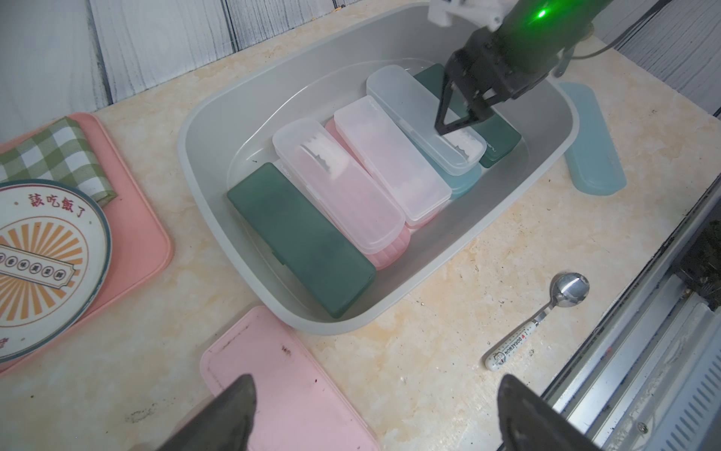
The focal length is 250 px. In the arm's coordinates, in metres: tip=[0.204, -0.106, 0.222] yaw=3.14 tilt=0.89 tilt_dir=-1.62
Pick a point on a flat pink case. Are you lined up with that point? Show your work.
Flat pink case: pixel (281, 375)
Spot straight below the gripper: (359, 365)
Gap right in the image ≈ -0.082 m
Gap up in the image ≈ -0.008 m
Image right, in the arm's axes = (cos(yaw), sin(yaw)) = (cos(3.14), sin(3.14)) = (-1.000, 0.002)
Image up, in the arm's axes = (-sin(yaw), cos(yaw)) = (-0.002, -1.000)
Move = gap right × image right + gap up × image up = -0.082 × (-1.000, 0.002) + (-0.008) × (-0.002, -1.000) = (0.082, 0.008) m
New position = tip + move = (0.204, -0.106) + (0.082, 0.008) = (0.286, -0.098) m
Distance to move = √(0.082² + 0.008²) = 0.082 m
Lined up (within 0.02 m)? 0.082 ≥ 0.02, so no
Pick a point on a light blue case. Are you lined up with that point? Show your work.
Light blue case: pixel (464, 183)
Spot straight below the gripper: (359, 365)
Gap right in the image ≈ 0.148 m
Gap up in the image ≈ 0.217 m
Image right, in the arm's axes = (cos(yaw), sin(yaw)) = (cos(3.14), sin(3.14)) = (-1.000, 0.002)
Image up, in the arm's axes = (-sin(yaw), cos(yaw)) = (-0.002, -1.000)
Move = gap right × image right + gap up × image up = 0.148 × (-1.000, 0.002) + 0.217 × (-0.002, -1.000) = (-0.148, -0.217) m
New position = tip + move = (0.204, -0.106) + (-0.148, -0.217) = (0.056, -0.323) m
Distance to move = √((-0.148)² + (-0.217)²) = 0.263 m
Lined up (within 0.02 m)? 0.263 ≥ 0.02, so no
